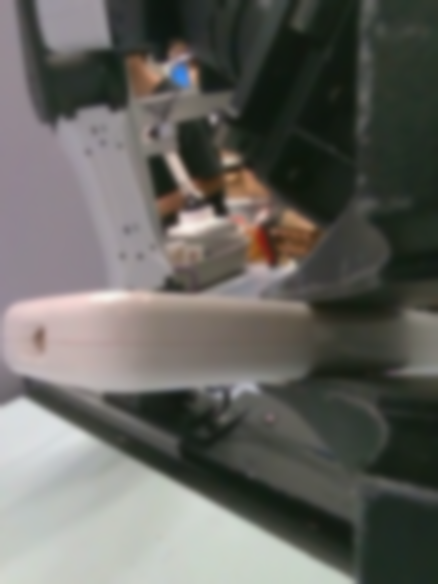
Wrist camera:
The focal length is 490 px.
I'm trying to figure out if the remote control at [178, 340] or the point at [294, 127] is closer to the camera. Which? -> The remote control at [178, 340]
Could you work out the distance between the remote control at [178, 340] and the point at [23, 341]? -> 3.5 centimetres
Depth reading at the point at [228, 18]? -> 21.2 centimetres
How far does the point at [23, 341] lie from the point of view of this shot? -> 9.8 centimetres
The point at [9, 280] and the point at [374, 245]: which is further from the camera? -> The point at [9, 280]
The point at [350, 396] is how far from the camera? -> 8.1 centimetres
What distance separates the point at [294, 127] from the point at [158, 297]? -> 11.4 centimetres
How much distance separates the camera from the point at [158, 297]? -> 8.8 centimetres
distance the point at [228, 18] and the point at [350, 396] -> 18.5 centimetres
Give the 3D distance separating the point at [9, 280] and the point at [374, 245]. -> 74.3 centimetres
